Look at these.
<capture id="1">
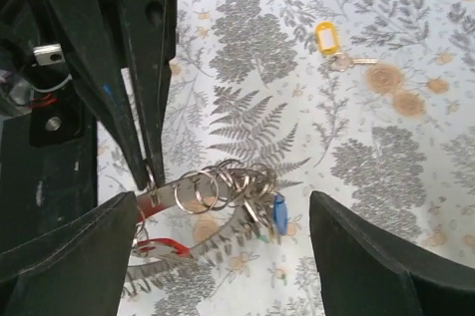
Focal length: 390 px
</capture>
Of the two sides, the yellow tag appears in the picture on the right.
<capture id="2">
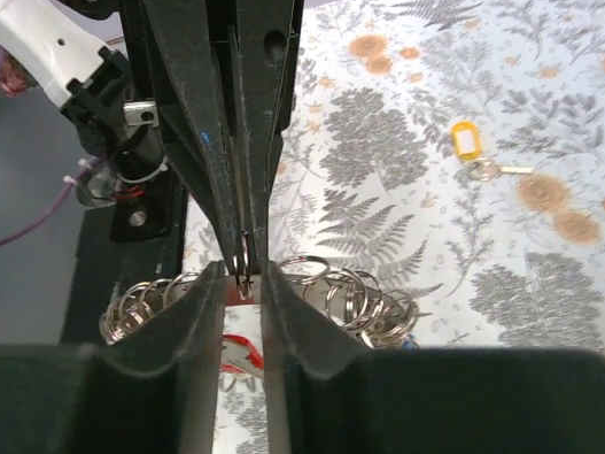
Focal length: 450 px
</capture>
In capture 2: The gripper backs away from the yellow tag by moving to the left.
